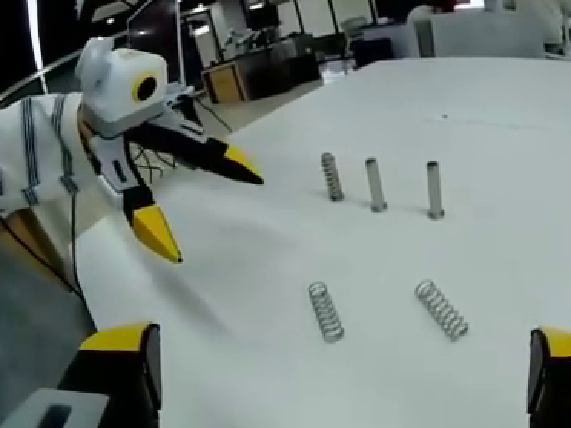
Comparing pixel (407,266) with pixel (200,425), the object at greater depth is pixel (407,266).
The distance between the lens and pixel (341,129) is 22.9 in.
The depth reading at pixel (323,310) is 9.7 in.
